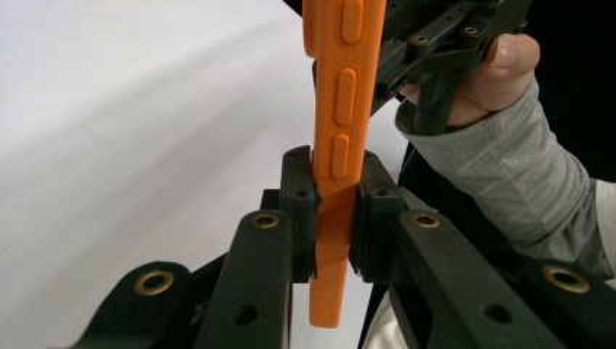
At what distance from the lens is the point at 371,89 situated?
7.8 cm

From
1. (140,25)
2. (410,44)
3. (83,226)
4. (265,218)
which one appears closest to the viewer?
(265,218)

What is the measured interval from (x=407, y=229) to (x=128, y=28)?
300 mm

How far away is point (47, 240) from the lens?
6.19 inches

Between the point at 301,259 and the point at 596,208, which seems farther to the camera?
the point at 596,208

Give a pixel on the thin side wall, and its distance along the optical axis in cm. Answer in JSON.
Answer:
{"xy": [336, 211], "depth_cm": 9.6}

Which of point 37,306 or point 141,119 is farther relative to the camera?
point 141,119

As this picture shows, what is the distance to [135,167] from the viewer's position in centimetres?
20.5

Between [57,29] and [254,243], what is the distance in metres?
0.265

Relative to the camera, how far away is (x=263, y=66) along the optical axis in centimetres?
35.6

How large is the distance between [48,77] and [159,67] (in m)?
0.079

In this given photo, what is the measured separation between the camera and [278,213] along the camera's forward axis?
0.079 m

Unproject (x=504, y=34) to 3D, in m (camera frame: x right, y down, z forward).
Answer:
(0.097, -0.069, 0.154)

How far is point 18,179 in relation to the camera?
0.165m

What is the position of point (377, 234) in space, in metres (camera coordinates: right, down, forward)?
(0.018, 0.016, 0.084)

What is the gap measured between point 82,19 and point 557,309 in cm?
32.7

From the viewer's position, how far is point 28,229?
155 mm

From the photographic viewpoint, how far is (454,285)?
5.4 cm
